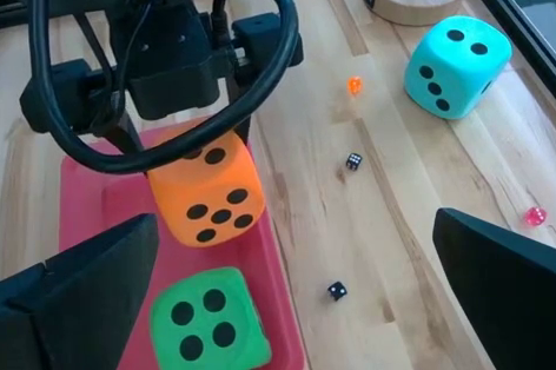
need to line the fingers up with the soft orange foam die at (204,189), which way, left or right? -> left
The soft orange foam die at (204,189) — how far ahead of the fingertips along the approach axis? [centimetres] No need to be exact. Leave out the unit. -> 16
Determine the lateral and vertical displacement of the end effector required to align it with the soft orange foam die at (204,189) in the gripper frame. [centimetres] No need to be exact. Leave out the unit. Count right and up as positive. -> [-6, -6]
